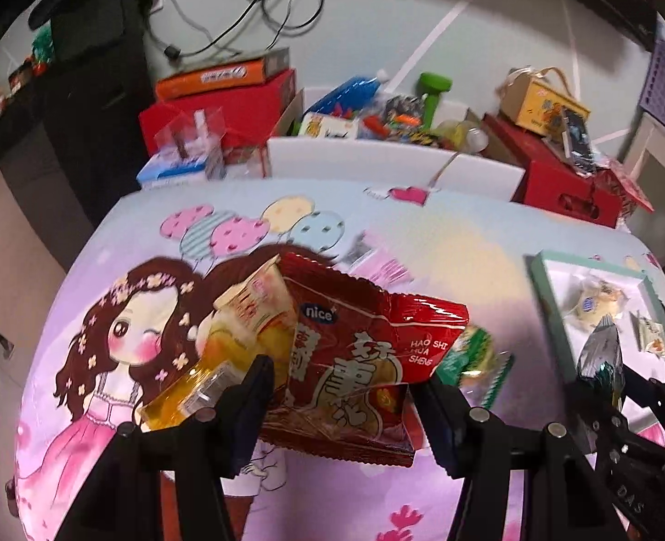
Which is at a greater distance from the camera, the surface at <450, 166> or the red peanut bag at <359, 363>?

The surface at <450, 166>.

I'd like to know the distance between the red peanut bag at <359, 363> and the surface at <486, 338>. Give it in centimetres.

16 cm.

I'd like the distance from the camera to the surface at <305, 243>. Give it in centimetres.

29 cm.

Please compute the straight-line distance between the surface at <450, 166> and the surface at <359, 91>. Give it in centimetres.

28 cm.

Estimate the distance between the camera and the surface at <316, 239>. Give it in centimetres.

30 cm.

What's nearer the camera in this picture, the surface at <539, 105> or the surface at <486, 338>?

The surface at <486, 338>.

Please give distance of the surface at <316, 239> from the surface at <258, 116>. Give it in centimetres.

32 cm.

